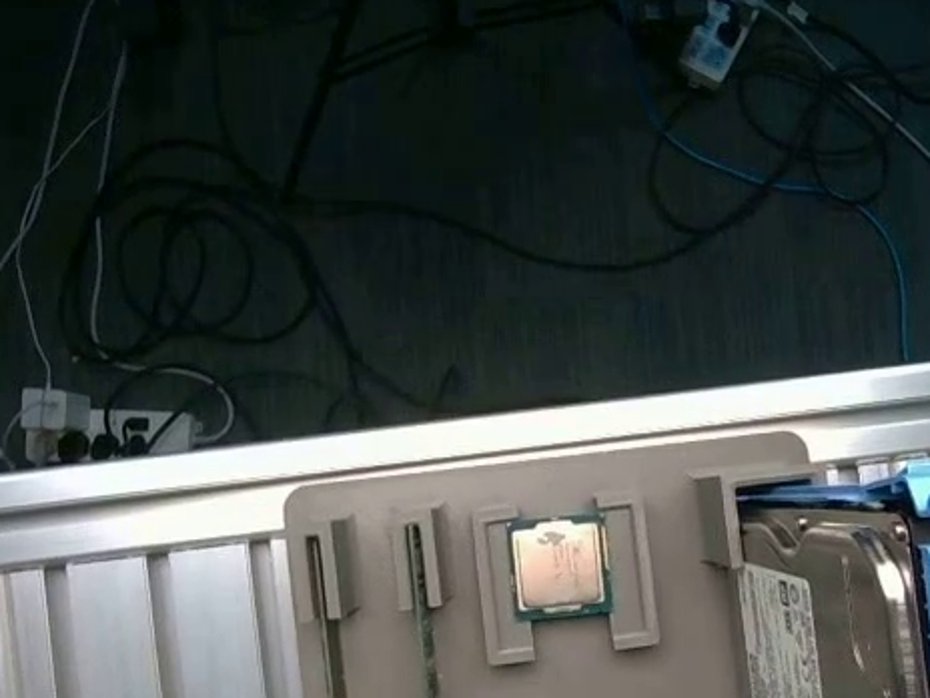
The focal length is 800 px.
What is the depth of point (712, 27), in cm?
113.2
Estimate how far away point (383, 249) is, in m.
1.127
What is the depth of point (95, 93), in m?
1.129
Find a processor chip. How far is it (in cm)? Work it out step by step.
Location: (560, 552)
Edge pixels: (556, 519), (564, 617)
Size in pixels = √((564 − 556)² + (617 − 519)²) = 98 px
True size ≈ 3.7 cm
Distance from the camera = focal length × true size ÷ size in pixels = 800 × 3.7 ÷ 98 = 30.2 cm
